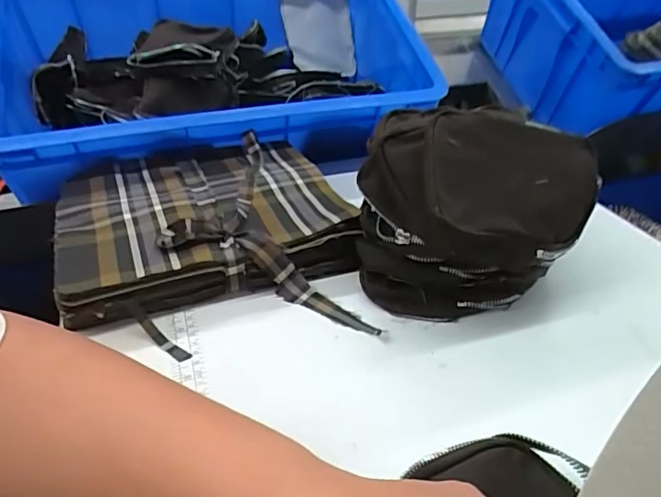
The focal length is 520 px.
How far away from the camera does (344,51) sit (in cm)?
86.1

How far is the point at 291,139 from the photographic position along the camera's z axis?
0.627m

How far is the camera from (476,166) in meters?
0.397

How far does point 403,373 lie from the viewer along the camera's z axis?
360 mm

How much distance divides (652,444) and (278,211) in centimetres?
40.9

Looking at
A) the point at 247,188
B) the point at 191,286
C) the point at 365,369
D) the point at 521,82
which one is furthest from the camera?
the point at 521,82

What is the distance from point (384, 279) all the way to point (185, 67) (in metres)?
0.384

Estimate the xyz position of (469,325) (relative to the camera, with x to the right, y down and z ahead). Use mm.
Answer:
(108, 60, 402)

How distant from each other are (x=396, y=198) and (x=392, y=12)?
1.484ft

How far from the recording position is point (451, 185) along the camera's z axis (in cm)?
38.7

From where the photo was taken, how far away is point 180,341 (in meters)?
0.385

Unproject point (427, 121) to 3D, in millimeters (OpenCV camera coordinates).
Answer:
(79, -104, 426)

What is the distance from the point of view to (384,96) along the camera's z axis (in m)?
0.624

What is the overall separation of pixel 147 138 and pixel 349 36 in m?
0.461

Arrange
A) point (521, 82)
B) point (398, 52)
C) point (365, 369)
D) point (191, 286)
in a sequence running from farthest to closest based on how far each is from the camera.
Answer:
point (521, 82)
point (398, 52)
point (191, 286)
point (365, 369)

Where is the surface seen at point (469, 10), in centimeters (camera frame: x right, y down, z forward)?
(31.4, -53.9, 117.4)

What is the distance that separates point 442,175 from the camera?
0.389 m

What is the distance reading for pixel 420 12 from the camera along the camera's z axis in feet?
3.740

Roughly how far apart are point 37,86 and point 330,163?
1.235 ft

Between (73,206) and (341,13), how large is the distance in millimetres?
587

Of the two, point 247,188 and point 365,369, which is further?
point 247,188

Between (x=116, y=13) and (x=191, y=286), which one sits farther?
(x=116, y=13)
